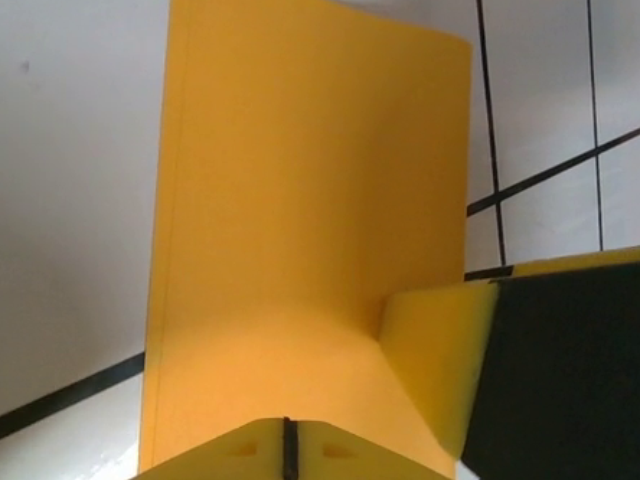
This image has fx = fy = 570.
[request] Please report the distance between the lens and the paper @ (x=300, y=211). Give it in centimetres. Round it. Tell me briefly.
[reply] That's 14 centimetres.
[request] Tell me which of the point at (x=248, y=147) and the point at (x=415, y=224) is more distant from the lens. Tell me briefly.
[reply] The point at (x=415, y=224) is deeper.
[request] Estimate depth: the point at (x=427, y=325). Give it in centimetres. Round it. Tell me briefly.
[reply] Around 12 centimetres.
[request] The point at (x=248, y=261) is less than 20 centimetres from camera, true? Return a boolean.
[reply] True
